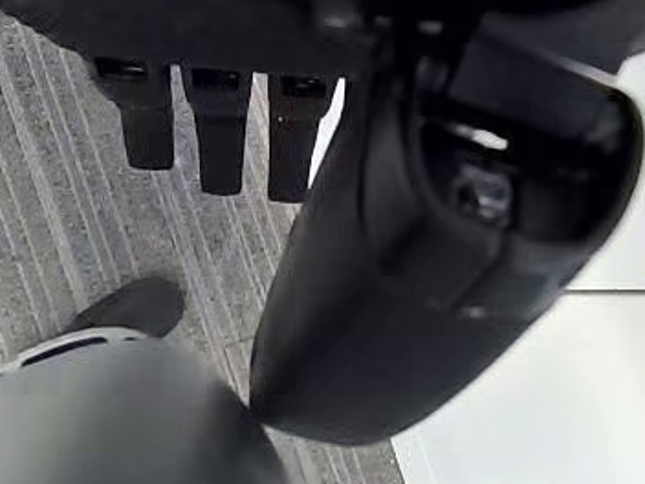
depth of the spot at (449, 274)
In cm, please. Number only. 5.2
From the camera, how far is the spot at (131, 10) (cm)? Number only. 6.1
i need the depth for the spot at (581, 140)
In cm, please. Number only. 5.5
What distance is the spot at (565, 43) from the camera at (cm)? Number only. 5.1
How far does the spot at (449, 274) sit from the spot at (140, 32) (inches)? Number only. 1.9
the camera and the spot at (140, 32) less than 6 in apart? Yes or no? yes
